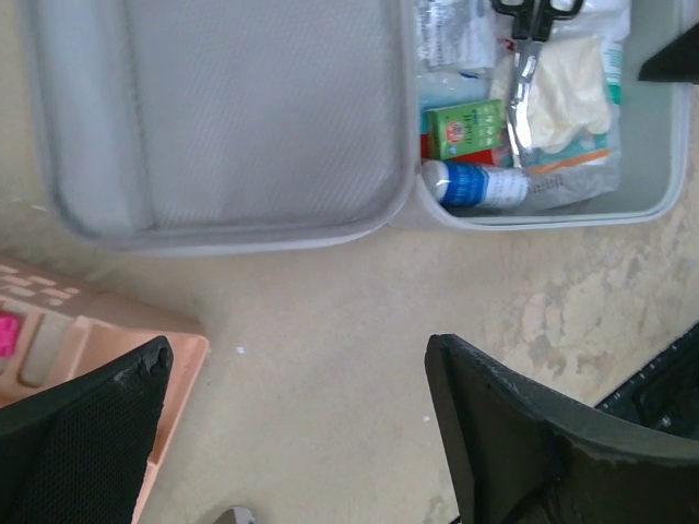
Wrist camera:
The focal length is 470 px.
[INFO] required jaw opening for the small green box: 0.034m
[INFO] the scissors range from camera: 0.324m
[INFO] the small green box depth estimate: 0.330m
